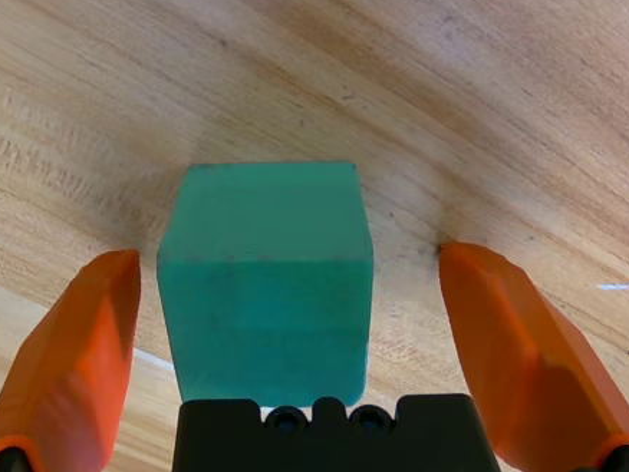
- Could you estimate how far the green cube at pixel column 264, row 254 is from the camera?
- approx. 100 mm
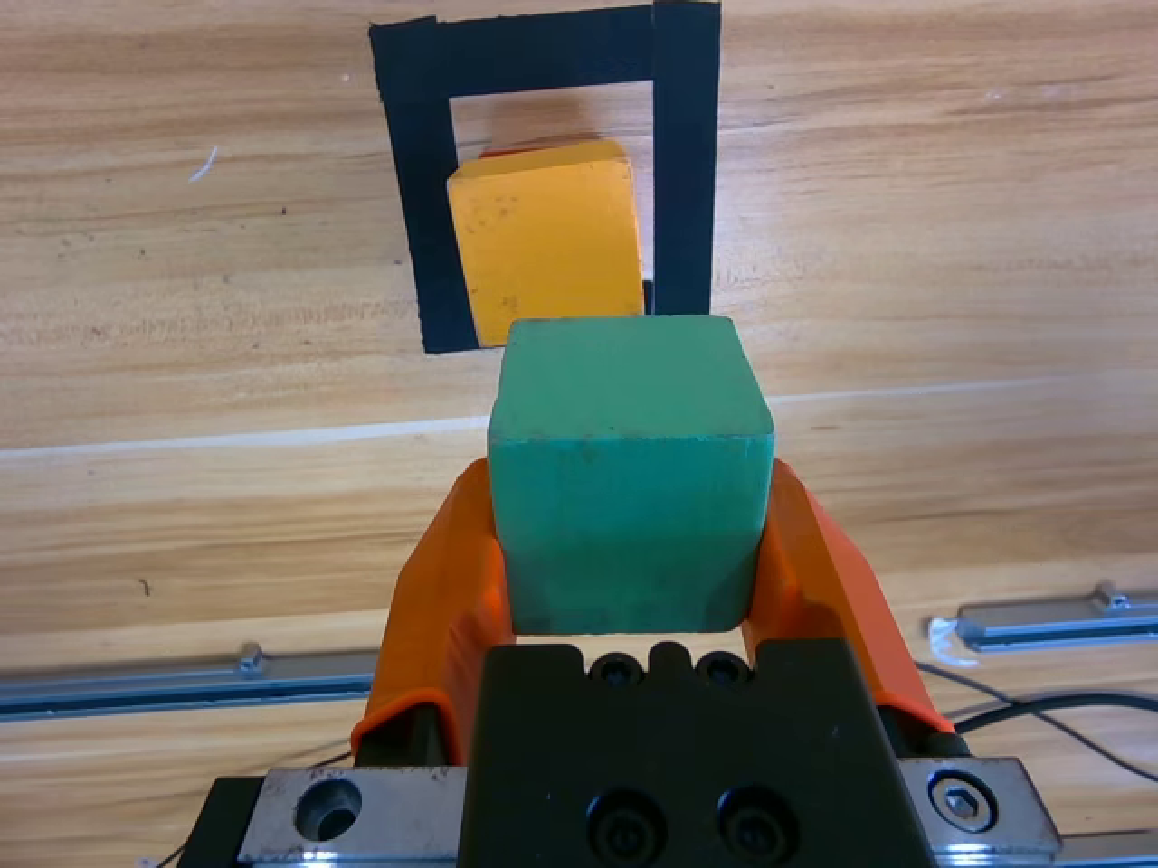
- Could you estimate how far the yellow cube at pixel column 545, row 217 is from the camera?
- approx. 156 mm
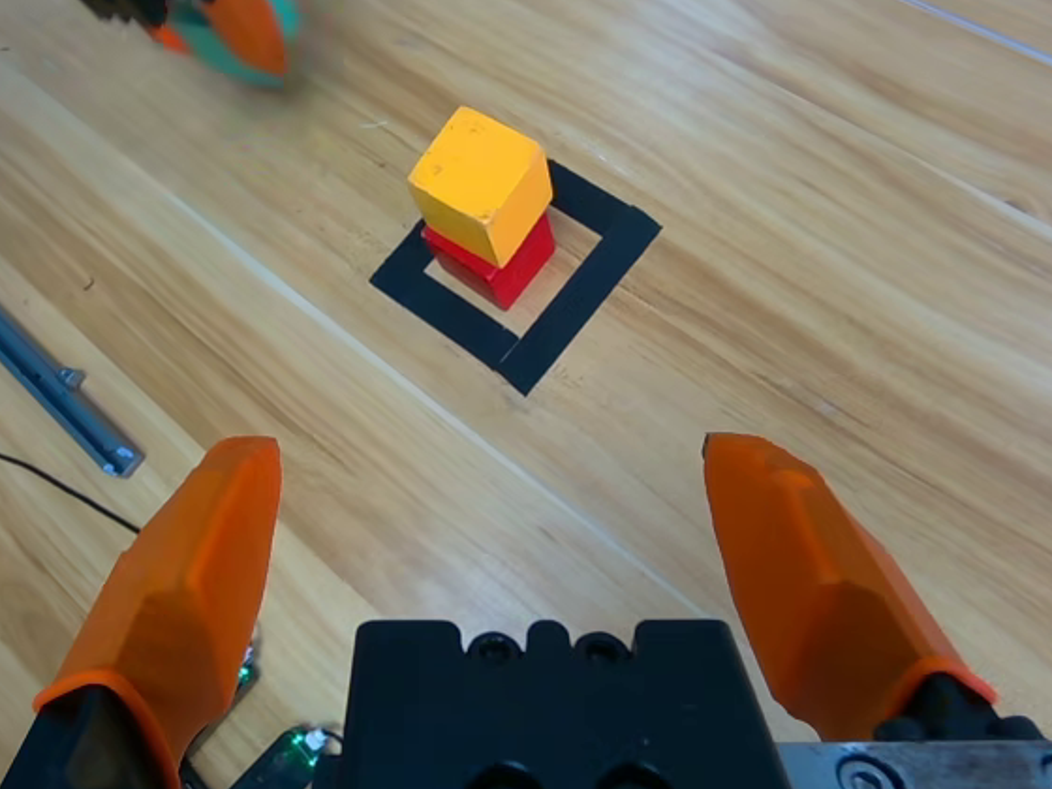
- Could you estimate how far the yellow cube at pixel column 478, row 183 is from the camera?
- approx. 280 mm
